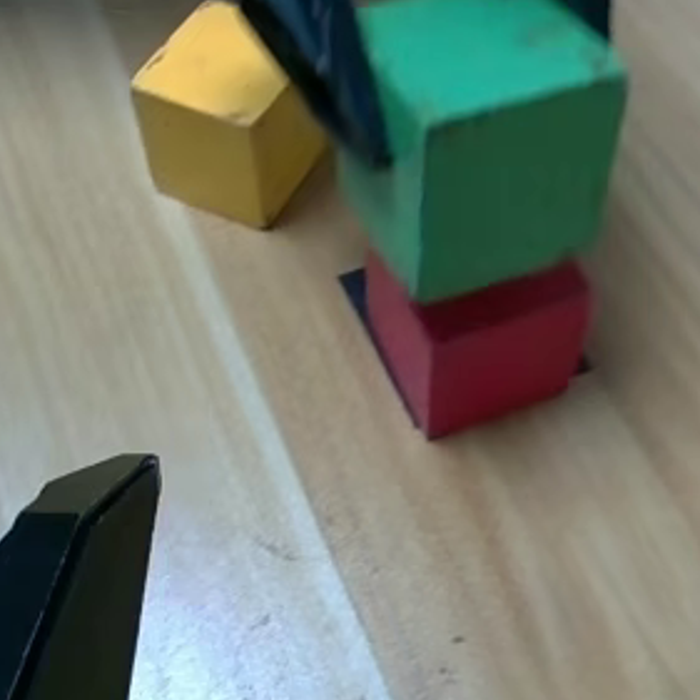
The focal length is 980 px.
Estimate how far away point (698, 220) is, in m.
0.274
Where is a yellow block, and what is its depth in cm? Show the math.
Location: (232, 140)
Endpoints: (162, 50), (279, 211)
Apparent size = √((279 - 162)² + (211 - 50)²) = 199 px
Physical size ≈ 5.2 cm
Distance = focal length · physical size / apparent size = 980 · 5.2 / 199 = 25.6 cm
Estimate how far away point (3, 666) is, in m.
0.082
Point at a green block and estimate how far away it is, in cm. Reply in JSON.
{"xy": [504, 90], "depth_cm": 16.3}
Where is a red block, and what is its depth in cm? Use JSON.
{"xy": [477, 357], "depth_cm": 21.8}
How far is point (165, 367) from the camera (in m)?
0.254
